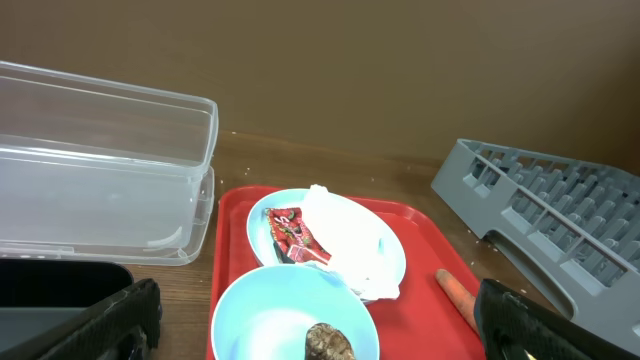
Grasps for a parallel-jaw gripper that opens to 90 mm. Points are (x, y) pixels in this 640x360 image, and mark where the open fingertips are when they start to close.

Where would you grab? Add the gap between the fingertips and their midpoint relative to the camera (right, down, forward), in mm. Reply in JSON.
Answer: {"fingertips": [[423, 268], [483, 329]], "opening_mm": 89, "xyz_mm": [146, 129, 361]}

